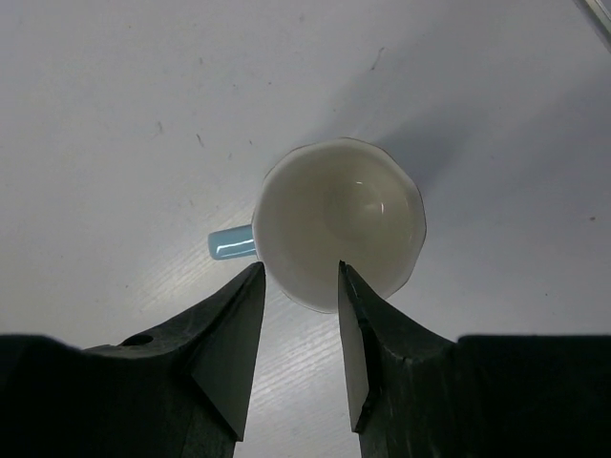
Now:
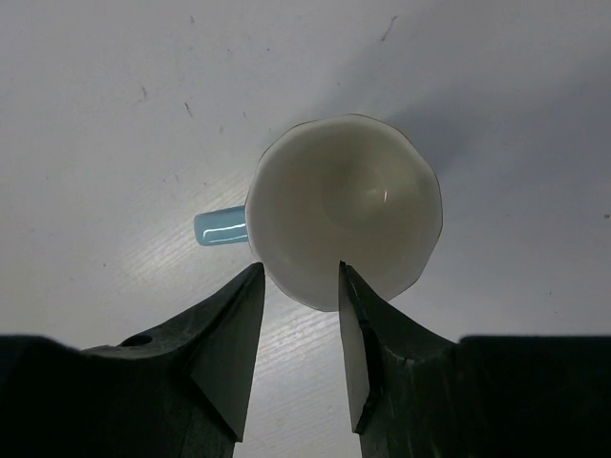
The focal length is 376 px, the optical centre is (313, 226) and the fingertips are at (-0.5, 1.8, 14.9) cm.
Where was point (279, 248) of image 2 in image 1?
[285, 258]
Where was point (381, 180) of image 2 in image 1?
[377, 195]
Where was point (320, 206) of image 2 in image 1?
[321, 221]
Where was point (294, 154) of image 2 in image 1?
[294, 174]
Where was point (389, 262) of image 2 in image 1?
[383, 266]
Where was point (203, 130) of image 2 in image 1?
[214, 157]
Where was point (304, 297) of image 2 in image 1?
[307, 301]
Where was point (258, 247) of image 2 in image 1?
[265, 258]
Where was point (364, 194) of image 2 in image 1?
[361, 208]
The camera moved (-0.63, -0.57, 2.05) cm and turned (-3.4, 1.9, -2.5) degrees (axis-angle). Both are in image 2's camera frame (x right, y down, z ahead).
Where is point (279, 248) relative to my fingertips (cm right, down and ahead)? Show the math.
Match in image 1: (285, 258)
Lens distortion: small
Corrected for the turn = (285, 258) rotated by (3.4, -1.9, 2.5) degrees = (272, 234)
Parallax in y = 234 - 248 = -14 px
Pixels from centre = 234 - 226 = 8 px
Depth = (focal length * move down - pixels from centre * move ahead) / parallax = (376 * (-0.57) - 8 * 2.05) / (-14) = (-214.32 - 16.4) / (-14) = -230.72 / (-14) = 16.5 cm
Right of the camera = (x - centre x) * depth / focal length = (279 - 313) * 16.5 / 376 = -1.5 cm
Down from the camera = (y - centre y) * depth / focal length = (248 - 226) * 16.5 / 376 = 1.0 cm
Offset = (right, down, depth) - fingertips = (-1.5, 1.0, 16.5) - (-0.5, 1.8, 14.9) = (-1.0, -0.8, 1.6) cm
Is that point where the fingertips would close? no
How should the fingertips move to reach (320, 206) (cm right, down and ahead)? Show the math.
Match in image 1: (321, 221)
Lens distortion: small
Corrected for the turn = (321, 221) rotated by (3.4, -1.9, 2.5) degrees = (309, 199)
Parallax in x = 309 - 320 = -11 px
Pixels from centre = 309 - 313 = -4 px
Depth = (focal length * move right - pixels from centre * move ahead) / parallax = (376 * (-0.63) - (-4) * 2.05) / (-11) = (-236.88 - (-8.2)) / (-11) = -228.68 / (-11) = 20.8 cm
Right of the camera = (x - centre x) * depth / focal length = (320 - 313) * 20.8 / 376 = 0.4 cm
Down from the camera = (y - centre y) * depth / focal length = (206 - 226) * 20.8 / 376 = -1.1 cm
Offset = (right, down, depth) - fingertips = (0.4, -1.1, 20.8) - (-0.5, 1.8, 14.9) = (0.9, -2.9, 5.9) cm
Is that point where the fingertips would close? no
